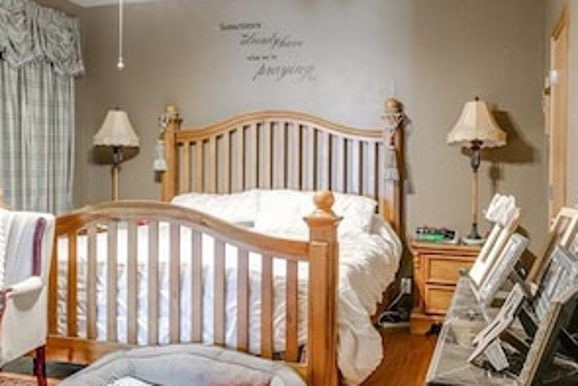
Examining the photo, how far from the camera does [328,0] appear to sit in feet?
14.6

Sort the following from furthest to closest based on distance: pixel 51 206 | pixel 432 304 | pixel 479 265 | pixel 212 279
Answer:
pixel 51 206 > pixel 432 304 > pixel 212 279 > pixel 479 265

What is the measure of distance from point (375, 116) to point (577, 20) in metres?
1.90

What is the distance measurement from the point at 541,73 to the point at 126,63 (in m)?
3.21

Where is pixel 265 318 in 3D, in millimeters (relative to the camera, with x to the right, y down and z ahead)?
(-102, 557, 2682)

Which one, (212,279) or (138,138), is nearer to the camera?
(212,279)

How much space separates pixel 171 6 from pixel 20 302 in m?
2.96

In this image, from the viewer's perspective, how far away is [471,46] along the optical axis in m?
4.17

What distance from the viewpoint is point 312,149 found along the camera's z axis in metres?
4.45

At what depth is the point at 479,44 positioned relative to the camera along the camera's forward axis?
4.15 meters

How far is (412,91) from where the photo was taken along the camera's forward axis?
14.1 ft

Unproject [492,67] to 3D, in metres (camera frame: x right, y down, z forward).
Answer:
(1.41, -0.87, 4.13)

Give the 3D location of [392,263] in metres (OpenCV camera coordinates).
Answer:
(0.67, 0.45, 3.84)

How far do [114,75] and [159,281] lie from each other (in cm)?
273

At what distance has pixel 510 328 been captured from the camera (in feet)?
4.18

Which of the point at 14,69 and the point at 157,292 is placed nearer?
the point at 157,292

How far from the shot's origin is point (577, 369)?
113cm

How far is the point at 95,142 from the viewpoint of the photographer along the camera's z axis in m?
4.83

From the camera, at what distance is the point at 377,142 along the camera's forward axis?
4.31 meters

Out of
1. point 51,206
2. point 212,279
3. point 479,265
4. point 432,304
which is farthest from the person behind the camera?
point 51,206

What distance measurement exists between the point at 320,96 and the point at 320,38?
43cm

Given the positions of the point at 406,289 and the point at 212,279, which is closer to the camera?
the point at 212,279

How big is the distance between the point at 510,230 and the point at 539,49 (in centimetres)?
251
